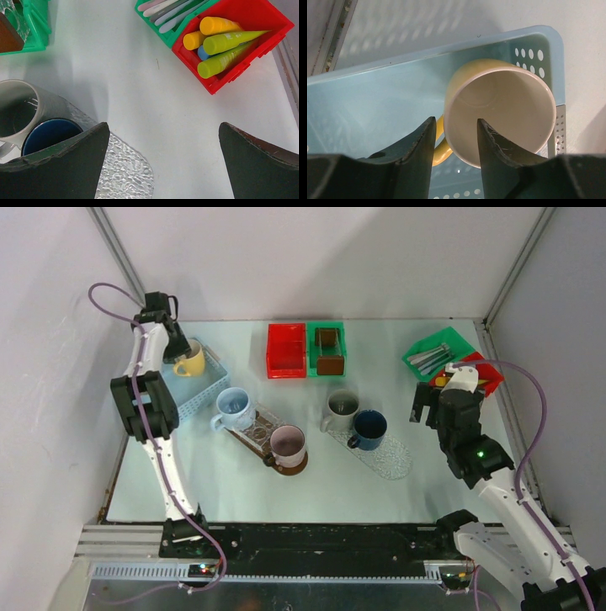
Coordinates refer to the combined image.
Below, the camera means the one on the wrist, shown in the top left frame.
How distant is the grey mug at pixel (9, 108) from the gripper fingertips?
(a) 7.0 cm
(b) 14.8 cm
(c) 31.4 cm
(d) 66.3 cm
(c) 31.4 cm
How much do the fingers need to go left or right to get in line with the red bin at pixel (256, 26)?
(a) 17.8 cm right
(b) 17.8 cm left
(a) 17.8 cm right
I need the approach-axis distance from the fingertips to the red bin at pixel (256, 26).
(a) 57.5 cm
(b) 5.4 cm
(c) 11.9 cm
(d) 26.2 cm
(d) 26.2 cm
